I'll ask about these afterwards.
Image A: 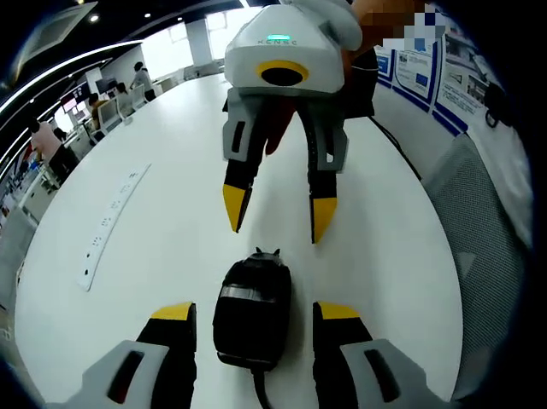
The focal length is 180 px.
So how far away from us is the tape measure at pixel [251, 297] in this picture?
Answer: It's 9.6 cm away.
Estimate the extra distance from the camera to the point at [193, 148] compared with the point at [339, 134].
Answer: My estimate is 23.8 cm.
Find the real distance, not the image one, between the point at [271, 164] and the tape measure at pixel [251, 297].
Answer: It's about 24.5 cm.
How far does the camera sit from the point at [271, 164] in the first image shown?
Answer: Close to 30.0 cm.
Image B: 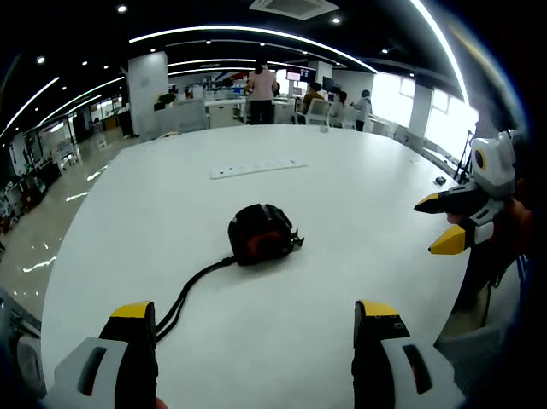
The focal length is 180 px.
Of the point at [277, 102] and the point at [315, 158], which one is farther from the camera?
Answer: The point at [277, 102] is the more distant one.
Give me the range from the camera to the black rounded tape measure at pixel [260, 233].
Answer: Approximately 22.7 cm.
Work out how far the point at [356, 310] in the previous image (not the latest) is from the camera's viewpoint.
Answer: That's 15.1 cm.
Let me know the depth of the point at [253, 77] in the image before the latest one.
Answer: It's 8.3 cm away.
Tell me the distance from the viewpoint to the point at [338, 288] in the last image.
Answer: That's 23.8 cm.
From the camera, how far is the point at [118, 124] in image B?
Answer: Roughly 359.6 cm from the viewpoint.
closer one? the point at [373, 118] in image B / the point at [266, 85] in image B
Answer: Going with the point at [266, 85] in image B.
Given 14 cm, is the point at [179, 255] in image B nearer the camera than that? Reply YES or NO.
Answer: NO.
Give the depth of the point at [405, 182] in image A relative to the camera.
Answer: About 25.7 cm from the camera.
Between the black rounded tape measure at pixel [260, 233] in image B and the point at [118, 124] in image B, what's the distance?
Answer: Best guess: 608.9 cm.
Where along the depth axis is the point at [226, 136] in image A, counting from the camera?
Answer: 14.4 cm from the camera.
